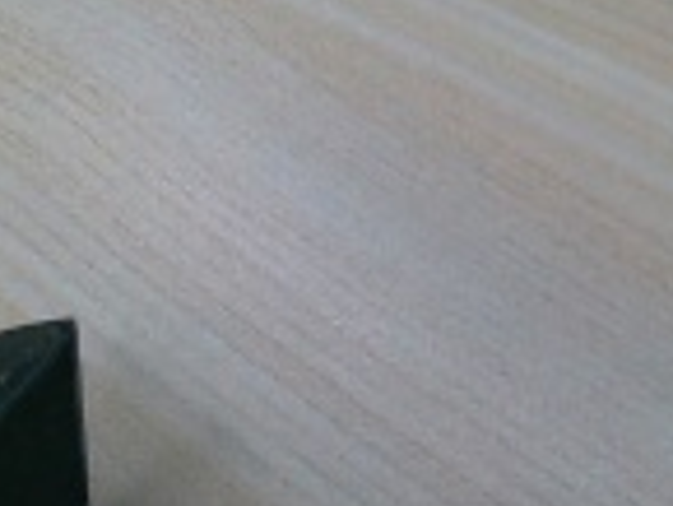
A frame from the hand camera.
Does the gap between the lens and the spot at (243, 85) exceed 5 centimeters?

Yes

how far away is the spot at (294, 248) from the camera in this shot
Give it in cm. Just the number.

12.2

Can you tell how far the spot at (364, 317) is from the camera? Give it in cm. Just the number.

11.7

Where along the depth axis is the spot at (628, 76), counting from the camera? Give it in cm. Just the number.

13.3

